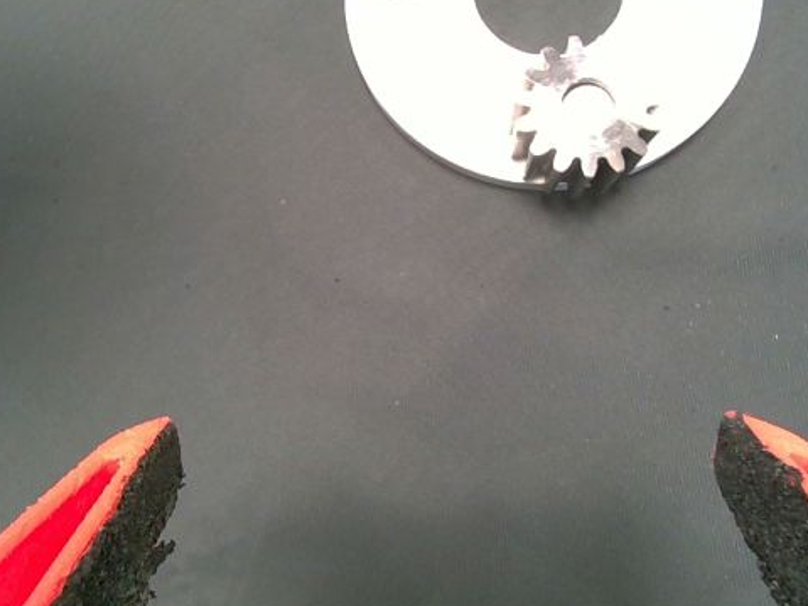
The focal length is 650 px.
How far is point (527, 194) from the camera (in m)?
0.21
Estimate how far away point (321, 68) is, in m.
0.23
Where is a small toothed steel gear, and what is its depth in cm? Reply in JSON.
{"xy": [567, 157], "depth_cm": 18.7}
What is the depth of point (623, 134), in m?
0.19
